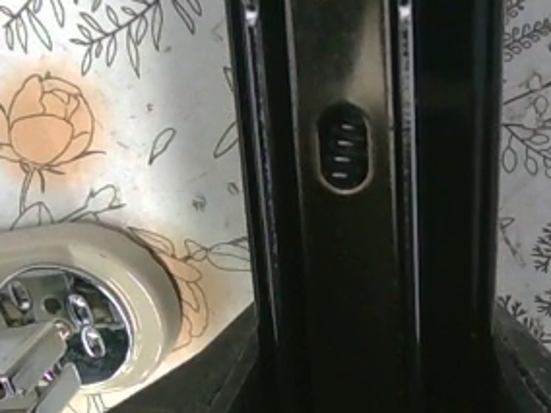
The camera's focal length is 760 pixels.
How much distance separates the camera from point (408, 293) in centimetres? 10.2 cm.
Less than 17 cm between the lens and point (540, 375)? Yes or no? Yes.
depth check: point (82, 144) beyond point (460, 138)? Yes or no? Yes.
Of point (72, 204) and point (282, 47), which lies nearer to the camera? Point (282, 47).
